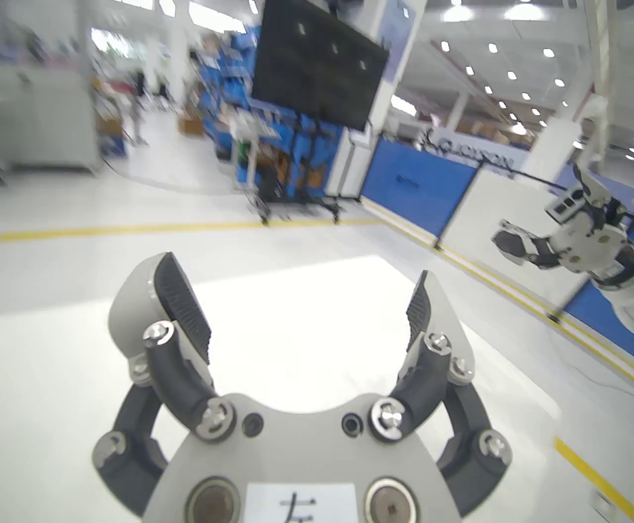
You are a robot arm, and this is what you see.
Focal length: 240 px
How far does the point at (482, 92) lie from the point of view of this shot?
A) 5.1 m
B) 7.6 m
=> A) 5.1 m
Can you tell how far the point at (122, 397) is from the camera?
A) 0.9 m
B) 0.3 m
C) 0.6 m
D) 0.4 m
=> B) 0.3 m
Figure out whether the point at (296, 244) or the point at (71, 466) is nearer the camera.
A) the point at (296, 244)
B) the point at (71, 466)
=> B) the point at (71, 466)
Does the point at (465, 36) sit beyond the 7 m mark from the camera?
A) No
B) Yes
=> A) No
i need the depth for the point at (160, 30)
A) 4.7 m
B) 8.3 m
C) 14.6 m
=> A) 4.7 m
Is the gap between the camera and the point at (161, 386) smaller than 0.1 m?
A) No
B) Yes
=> B) Yes
